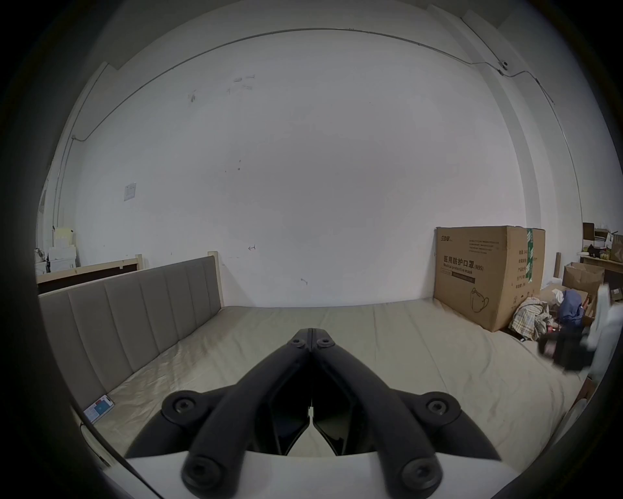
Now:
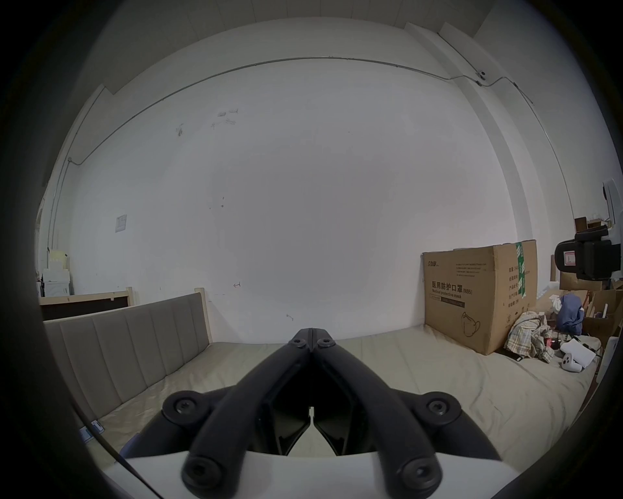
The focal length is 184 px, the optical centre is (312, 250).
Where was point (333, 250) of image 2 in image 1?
[350, 216]
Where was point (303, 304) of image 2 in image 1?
[318, 268]
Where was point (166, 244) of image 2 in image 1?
[178, 208]
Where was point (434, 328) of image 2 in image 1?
[443, 302]
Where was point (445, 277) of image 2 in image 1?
[457, 252]
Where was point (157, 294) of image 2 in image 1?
[168, 259]
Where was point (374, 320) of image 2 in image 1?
[385, 289]
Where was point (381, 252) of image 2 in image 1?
[397, 222]
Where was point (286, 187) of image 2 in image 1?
[305, 152]
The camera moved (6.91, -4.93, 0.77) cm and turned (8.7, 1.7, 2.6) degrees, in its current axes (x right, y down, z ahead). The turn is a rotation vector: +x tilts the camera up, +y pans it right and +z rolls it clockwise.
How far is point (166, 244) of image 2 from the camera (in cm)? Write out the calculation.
In image 1: (178, 208)
Lens distortion: too large to triangulate
Depth ≈ 115.7 cm
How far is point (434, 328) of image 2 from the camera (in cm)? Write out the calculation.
In image 1: (443, 302)
Lens distortion: too large to triangulate
Depth ≈ 96.3 cm
